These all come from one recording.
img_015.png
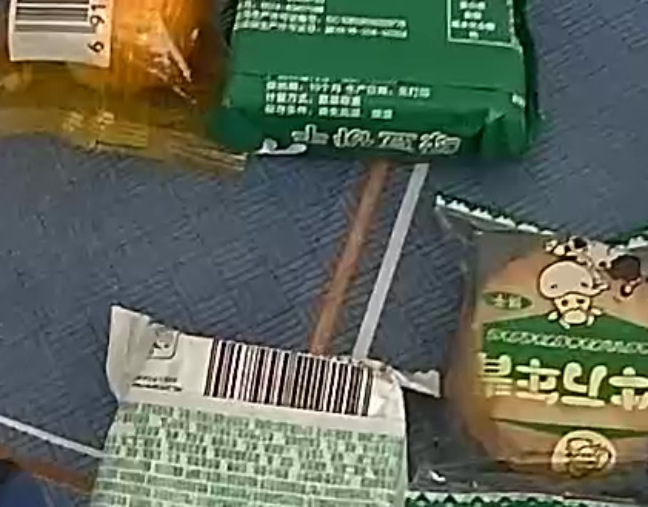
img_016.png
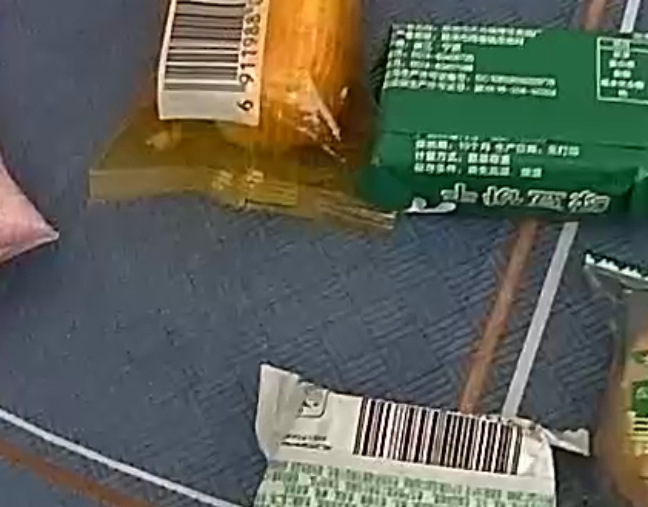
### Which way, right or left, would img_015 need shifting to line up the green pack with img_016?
right

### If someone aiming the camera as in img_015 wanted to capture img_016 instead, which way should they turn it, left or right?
left

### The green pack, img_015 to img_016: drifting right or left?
right

